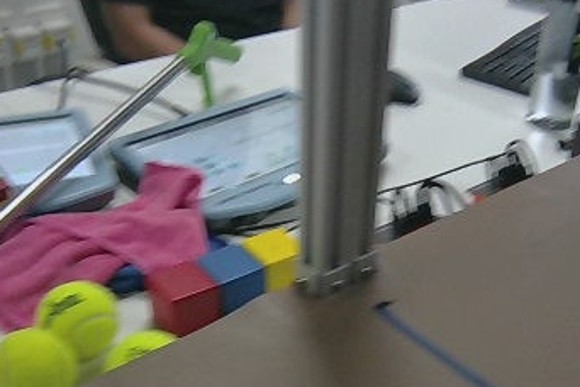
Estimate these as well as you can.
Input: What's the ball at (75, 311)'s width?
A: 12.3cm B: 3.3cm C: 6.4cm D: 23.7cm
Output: C
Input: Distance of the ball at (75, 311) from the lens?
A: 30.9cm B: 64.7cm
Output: B
